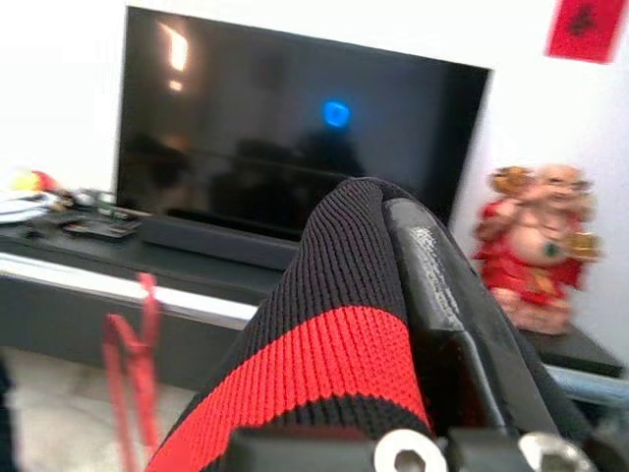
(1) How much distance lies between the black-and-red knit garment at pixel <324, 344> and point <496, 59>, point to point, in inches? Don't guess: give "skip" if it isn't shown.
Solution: The vector from the black-and-red knit garment at pixel <324, 344> to point <496, 59> has a length of 50.0 in.
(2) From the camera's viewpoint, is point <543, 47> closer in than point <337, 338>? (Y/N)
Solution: N
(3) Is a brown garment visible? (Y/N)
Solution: N
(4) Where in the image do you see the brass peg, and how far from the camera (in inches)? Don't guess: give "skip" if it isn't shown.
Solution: skip
